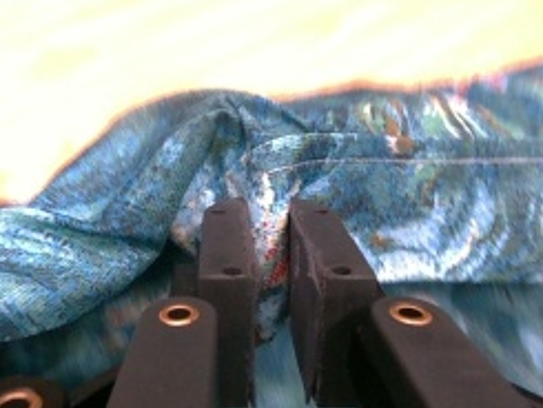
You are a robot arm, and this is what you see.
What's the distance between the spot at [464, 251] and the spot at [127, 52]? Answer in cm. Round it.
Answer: 20 cm
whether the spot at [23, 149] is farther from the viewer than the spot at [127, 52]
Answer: No
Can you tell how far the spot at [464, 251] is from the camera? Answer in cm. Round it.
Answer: 17 cm
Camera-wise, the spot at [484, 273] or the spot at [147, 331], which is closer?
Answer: The spot at [147, 331]
